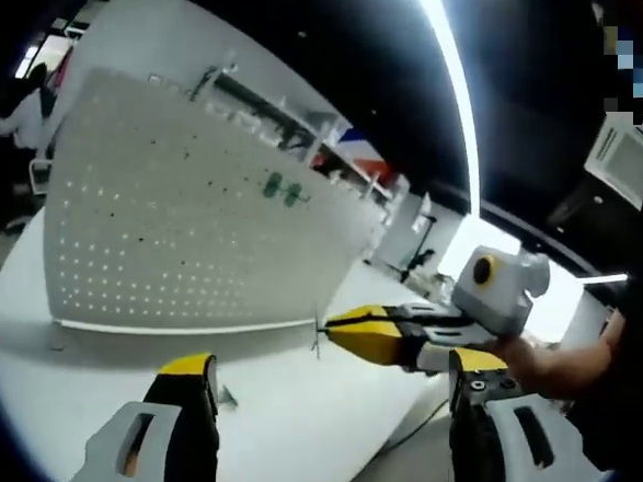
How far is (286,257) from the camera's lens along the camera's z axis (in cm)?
47.3

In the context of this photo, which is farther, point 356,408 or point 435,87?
point 435,87

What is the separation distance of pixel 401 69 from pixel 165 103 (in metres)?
2.77

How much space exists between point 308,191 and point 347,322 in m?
0.31

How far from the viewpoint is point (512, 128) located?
178.1 centimetres

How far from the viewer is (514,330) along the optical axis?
5.06 inches

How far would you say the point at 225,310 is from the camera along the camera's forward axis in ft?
1.37

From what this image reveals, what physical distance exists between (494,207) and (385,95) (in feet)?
10.61

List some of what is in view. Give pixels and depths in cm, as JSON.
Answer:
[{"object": "counter", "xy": [294, 438], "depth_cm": 26.1}]

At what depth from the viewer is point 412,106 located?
2.63m

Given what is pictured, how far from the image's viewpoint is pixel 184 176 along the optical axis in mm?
265

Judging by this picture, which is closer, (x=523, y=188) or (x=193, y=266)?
(x=193, y=266)

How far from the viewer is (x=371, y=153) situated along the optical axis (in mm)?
4420

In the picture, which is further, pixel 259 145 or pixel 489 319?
pixel 259 145

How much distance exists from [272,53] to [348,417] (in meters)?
3.36

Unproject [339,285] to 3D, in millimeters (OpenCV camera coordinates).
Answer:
(51, 130, 677)

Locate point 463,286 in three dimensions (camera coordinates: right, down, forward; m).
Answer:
(0.128, 0.041, 0.179)

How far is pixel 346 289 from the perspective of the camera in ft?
3.73
